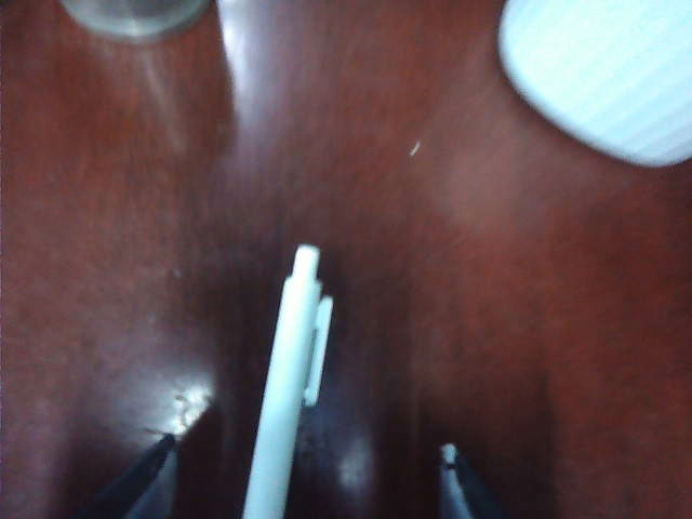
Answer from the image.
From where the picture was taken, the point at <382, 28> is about 162 mm away.
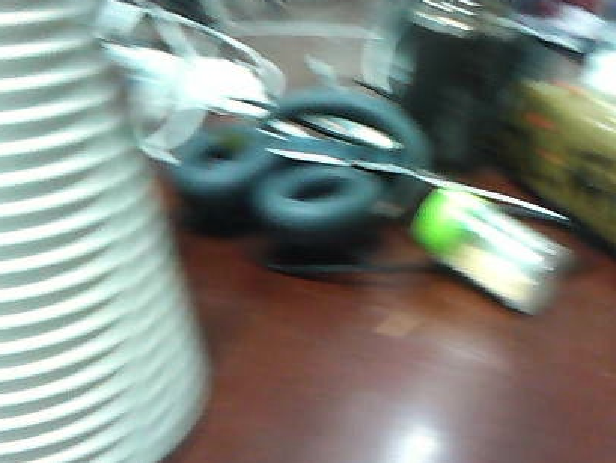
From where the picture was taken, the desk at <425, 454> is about 323 mm away.
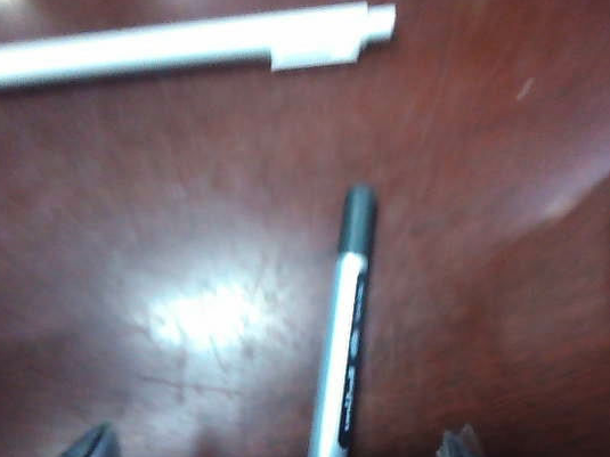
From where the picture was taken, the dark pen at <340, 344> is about 143 mm away.
